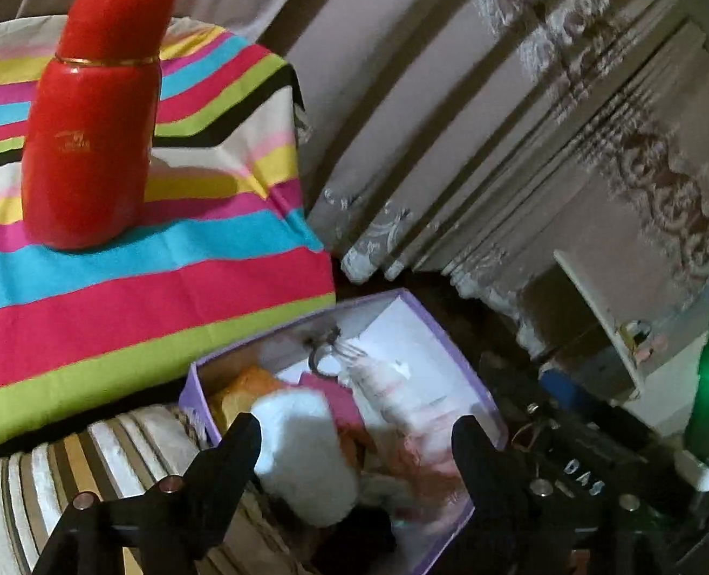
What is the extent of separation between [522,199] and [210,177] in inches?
57.87

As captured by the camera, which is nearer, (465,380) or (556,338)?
(465,380)

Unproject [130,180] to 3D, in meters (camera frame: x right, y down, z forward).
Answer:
(-0.187, -0.097, 0.225)

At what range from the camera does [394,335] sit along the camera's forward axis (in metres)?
0.450

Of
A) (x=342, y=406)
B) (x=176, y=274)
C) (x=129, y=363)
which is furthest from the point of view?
(x=342, y=406)

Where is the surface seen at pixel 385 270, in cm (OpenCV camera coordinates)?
(13.1, -7.4, 139.9)

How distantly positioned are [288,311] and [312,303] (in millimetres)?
33

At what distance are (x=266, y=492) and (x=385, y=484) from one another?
13.7 cm

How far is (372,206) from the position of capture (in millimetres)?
1052

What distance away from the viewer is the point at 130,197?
236 mm

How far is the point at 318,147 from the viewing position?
2.465 feet

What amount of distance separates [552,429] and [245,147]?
449mm

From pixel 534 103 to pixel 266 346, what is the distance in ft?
3.617

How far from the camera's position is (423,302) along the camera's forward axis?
1638 millimetres

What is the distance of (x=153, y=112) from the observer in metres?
0.210

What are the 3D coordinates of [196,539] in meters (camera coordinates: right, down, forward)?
(-0.038, 0.058, 0.054)

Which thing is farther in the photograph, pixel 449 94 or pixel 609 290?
pixel 609 290

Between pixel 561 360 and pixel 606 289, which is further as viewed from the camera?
pixel 561 360

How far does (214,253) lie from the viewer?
0.306 m

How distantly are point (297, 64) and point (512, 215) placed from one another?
1287 mm

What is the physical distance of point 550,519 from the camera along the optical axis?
54 mm

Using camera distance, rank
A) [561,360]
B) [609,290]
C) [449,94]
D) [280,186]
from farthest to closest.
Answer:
1. [561,360]
2. [609,290]
3. [449,94]
4. [280,186]

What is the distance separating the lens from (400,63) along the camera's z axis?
25.35 inches
